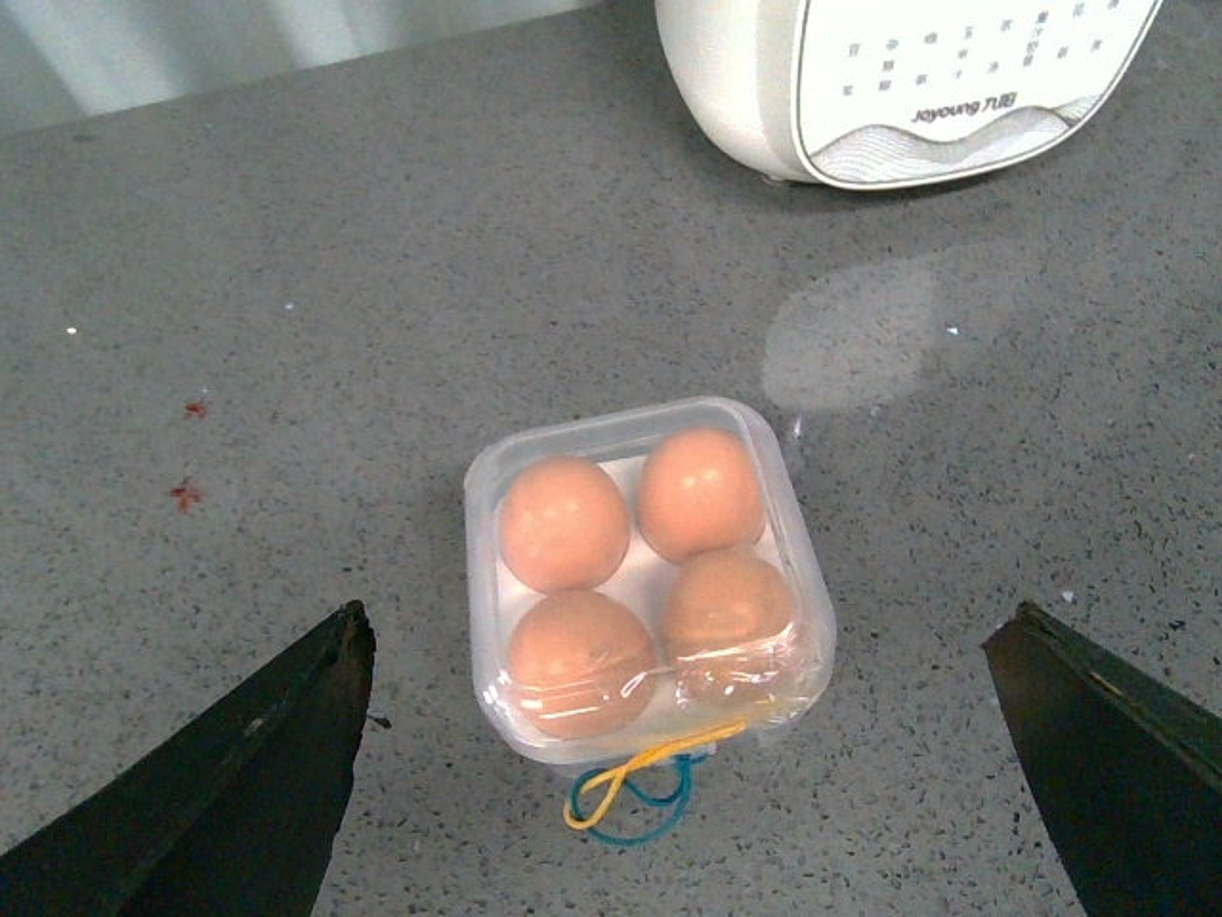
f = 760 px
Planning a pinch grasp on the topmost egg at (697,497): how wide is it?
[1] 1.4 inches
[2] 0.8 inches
[1]
